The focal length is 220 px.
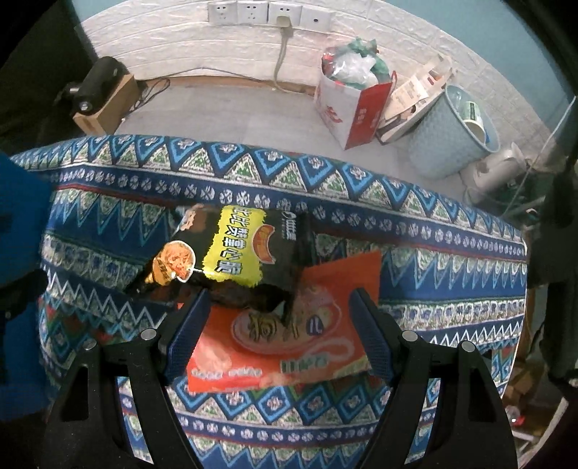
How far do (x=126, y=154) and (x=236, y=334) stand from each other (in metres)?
0.17

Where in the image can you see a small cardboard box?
(104,109)

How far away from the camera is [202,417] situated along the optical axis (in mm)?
137

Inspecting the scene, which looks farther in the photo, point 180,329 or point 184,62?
point 184,62

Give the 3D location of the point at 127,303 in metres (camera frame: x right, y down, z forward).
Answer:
(-0.126, 0.057, 0.145)

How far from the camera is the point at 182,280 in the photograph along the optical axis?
0.11m

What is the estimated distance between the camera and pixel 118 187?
153 millimetres

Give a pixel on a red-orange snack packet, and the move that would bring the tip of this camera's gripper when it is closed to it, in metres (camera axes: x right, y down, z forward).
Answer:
[289,342], offset (0.004, 0.033, 0.002)

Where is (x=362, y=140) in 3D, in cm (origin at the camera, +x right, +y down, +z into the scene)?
(23.9, -27.8, 58.6)

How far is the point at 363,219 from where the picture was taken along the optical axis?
6.53 inches

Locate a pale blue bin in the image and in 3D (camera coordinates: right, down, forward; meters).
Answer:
(451, 137), at (0.461, -0.261, 0.429)

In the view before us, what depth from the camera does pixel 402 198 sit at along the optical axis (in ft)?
0.54

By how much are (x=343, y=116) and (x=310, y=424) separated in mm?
575

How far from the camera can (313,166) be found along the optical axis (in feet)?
0.54

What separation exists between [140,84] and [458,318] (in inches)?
42.34

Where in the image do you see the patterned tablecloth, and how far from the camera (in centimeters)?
(432, 231), 16.6 centimeters

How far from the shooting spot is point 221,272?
105 mm

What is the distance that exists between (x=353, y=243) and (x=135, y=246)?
17.5 centimetres

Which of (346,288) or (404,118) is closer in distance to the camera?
(346,288)

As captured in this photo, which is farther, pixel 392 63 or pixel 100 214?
pixel 392 63

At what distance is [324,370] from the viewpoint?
135mm
